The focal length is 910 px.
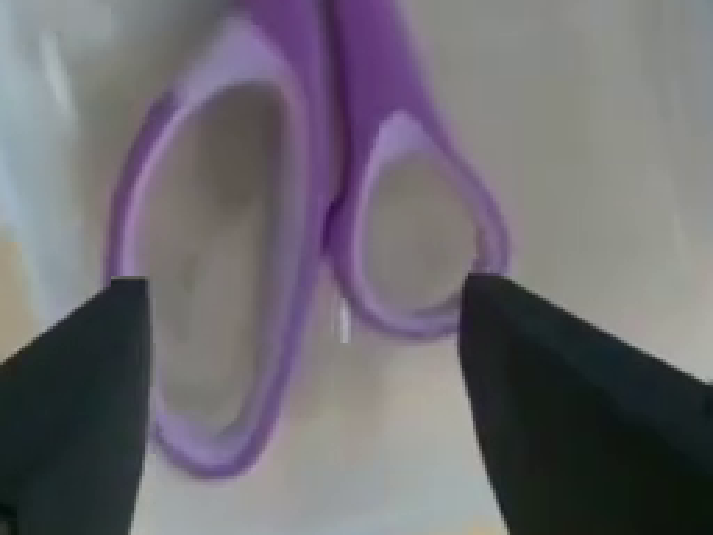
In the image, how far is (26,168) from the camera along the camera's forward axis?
17.0 centimetres

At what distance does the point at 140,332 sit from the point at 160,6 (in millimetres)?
96

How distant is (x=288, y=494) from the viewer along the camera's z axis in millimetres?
202

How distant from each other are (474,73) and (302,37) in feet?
0.130

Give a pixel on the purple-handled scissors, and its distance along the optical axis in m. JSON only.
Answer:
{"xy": [313, 151], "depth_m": 0.173}

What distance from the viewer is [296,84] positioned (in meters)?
0.167

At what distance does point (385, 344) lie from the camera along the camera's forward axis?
19.5 cm

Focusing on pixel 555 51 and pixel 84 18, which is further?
pixel 555 51

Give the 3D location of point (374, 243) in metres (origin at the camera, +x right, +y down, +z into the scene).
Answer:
(0.003, -0.005, 0.186)

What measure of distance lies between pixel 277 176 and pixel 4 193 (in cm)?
5.4

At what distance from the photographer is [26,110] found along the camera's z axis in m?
0.167

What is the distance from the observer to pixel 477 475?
0.212m

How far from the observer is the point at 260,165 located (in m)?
0.177

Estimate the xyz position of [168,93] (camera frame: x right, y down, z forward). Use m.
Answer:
(-0.035, -0.033, 0.166)

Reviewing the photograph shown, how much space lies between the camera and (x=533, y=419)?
0.091 m

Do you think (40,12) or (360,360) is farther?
(360,360)

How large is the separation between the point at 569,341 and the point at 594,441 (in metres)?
0.013
